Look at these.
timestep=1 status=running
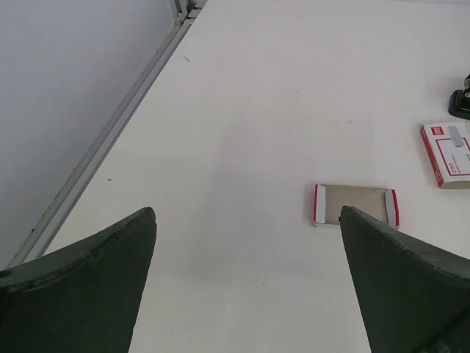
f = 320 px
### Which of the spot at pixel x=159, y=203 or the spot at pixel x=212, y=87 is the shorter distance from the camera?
The spot at pixel x=159, y=203 is closest.

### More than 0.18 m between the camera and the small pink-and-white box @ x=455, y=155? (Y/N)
Y

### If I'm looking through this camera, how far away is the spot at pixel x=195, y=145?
Roughly 0.332 m.

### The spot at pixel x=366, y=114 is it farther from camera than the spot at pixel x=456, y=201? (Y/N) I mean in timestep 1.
Y

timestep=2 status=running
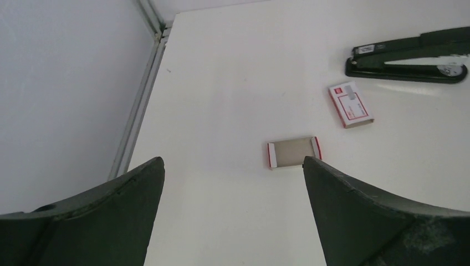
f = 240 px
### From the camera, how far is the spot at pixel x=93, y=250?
About 0.076 m from the camera.

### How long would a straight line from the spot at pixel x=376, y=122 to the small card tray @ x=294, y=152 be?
The distance is about 0.123 m.

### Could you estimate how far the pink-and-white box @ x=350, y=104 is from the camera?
Close to 0.337 m.

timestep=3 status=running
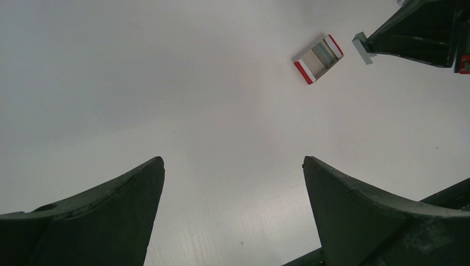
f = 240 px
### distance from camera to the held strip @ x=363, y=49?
The camera is 0.251 m from the held strip @ x=363, y=49.

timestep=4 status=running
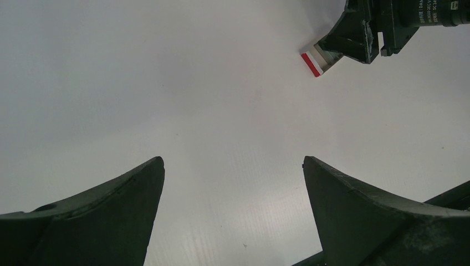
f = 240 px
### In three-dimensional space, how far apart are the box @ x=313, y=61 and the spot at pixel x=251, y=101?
It's about 0.103 m.

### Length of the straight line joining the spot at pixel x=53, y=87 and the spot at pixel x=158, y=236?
Roughly 0.196 m in a straight line.

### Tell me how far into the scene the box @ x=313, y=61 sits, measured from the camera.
I'd estimate 0.319 m.

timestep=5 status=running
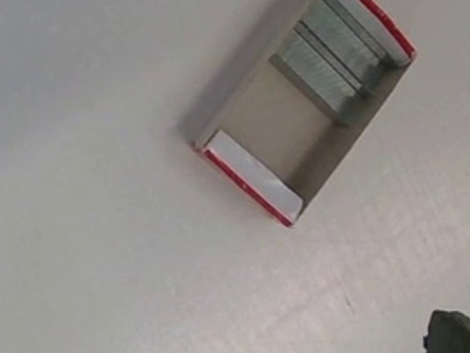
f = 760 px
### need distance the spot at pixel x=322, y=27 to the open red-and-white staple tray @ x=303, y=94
Close to 0.021 m.

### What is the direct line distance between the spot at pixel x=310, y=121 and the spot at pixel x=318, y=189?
Around 0.022 m.

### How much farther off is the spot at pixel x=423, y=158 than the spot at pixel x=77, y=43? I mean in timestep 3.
Around 0.123 m deeper.

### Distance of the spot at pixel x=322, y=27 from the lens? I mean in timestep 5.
Close to 0.232 m.

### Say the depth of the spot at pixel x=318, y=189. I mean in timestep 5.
About 0.233 m from the camera.

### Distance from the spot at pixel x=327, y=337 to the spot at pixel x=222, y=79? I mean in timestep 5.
~0.093 m

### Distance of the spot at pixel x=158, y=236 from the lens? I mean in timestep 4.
Estimated at 0.271 m.

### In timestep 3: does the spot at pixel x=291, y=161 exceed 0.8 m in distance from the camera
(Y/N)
N

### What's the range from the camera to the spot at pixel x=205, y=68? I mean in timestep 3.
Looks like 0.294 m.

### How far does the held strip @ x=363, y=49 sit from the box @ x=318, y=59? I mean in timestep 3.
I'd say 0.085 m.

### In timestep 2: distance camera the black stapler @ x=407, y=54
I'd estimate 0.325 m.

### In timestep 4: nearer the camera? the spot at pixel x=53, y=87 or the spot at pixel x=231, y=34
That's the spot at pixel x=53, y=87.

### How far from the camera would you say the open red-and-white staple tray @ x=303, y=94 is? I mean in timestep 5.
Roughly 0.235 m.

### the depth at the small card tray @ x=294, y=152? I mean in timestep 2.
About 0.327 m from the camera.

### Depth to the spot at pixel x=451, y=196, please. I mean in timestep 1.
It's 0.263 m away.

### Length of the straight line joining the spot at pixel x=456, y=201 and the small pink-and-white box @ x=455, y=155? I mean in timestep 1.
Close to 0.043 m.

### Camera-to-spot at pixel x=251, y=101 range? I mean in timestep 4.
That's 0.302 m.

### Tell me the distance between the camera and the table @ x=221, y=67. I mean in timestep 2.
Somewhere near 0.439 m.

